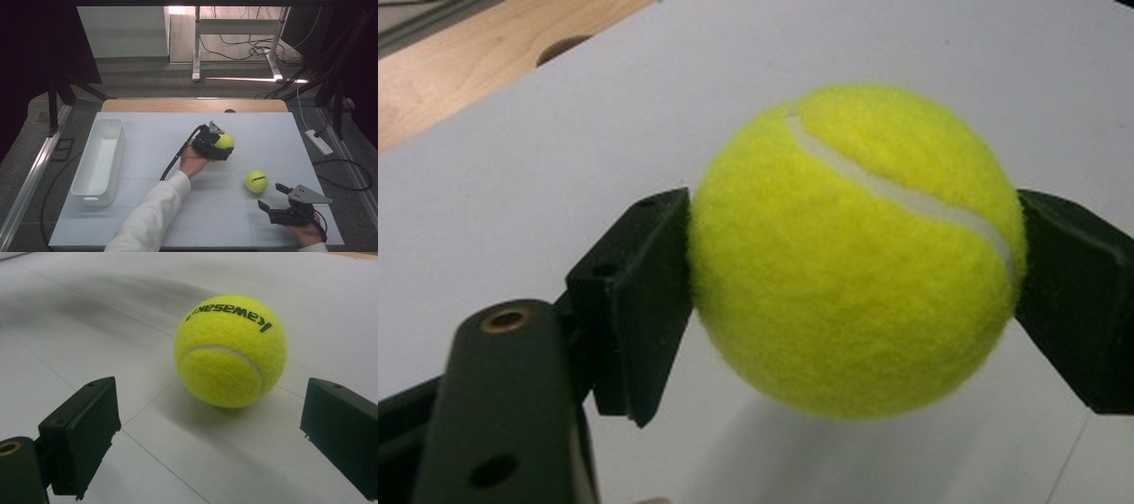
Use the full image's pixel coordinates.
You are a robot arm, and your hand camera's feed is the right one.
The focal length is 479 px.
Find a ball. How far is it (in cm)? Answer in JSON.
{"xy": [858, 252], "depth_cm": 6.3}
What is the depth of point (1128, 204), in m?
0.222
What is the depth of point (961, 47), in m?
0.277
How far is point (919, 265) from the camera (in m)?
0.064
